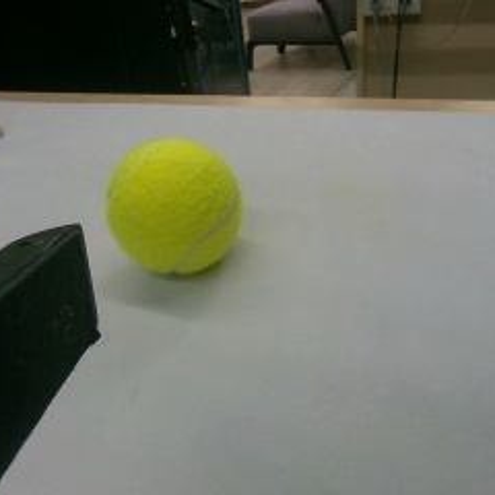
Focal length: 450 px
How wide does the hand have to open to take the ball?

61 millimetres

